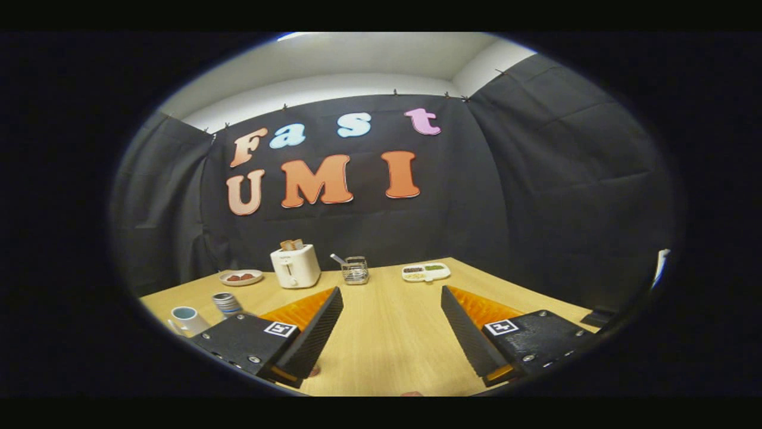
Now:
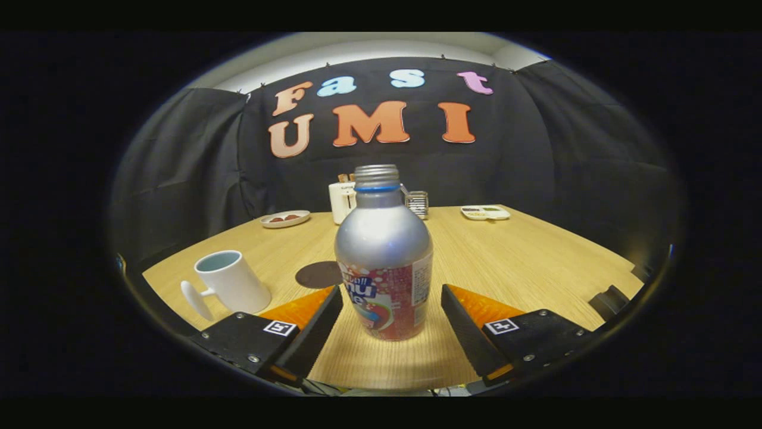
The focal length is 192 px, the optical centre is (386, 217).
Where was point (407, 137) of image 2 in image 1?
[350, 197]
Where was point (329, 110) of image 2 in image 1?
[278, 166]
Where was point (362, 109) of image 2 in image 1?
[307, 166]
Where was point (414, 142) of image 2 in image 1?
[357, 201]
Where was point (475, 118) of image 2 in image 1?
[419, 167]
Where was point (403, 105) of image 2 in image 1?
[347, 159]
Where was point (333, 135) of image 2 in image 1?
[282, 195]
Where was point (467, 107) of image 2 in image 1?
[411, 155]
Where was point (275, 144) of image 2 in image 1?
[232, 200]
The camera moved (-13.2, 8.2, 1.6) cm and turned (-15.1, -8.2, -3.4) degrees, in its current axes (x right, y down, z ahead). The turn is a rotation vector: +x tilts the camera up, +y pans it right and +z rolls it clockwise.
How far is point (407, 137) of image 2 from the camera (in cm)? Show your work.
In image 1: (350, 197)
Lens distortion: too large to triangulate
Depth by eye ≈ 83.5 cm
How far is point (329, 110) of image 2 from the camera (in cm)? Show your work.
In image 1: (278, 166)
Lens distortion: too large to triangulate
Depth by eye ≈ 84.2 cm
